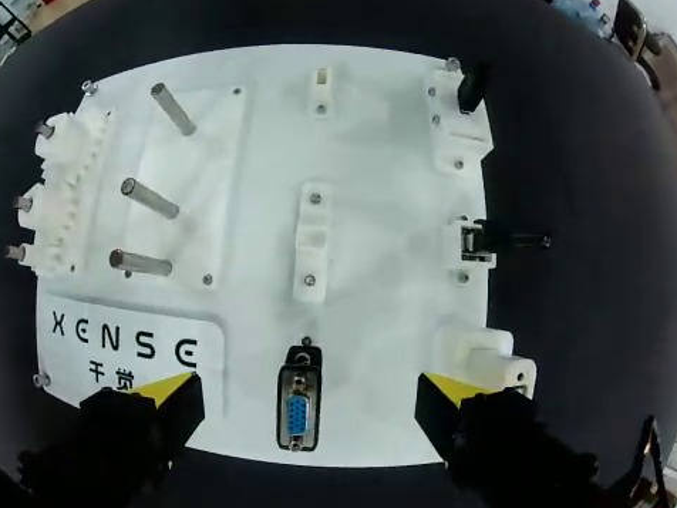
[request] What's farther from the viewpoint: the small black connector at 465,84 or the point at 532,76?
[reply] point at 532,76
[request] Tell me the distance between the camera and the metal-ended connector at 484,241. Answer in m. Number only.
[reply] 0.111
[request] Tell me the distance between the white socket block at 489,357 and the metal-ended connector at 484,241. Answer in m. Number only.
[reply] 0.047
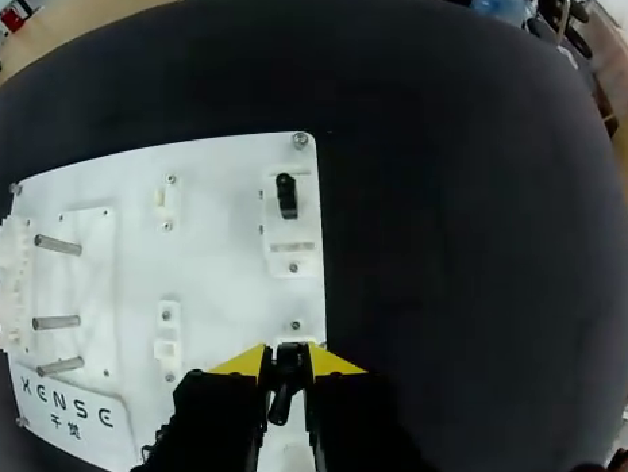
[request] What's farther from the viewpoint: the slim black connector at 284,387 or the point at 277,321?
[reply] point at 277,321
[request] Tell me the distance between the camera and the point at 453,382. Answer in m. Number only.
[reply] 0.156
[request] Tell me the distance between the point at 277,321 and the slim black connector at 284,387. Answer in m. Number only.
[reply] 0.065
